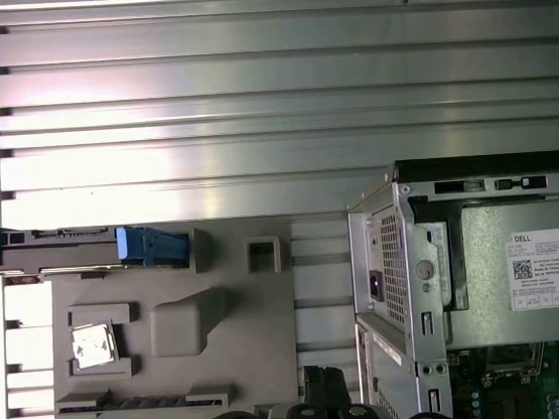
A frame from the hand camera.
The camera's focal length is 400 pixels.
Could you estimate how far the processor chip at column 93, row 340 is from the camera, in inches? approx. 13.4 in
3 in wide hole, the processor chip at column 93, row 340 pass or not yes
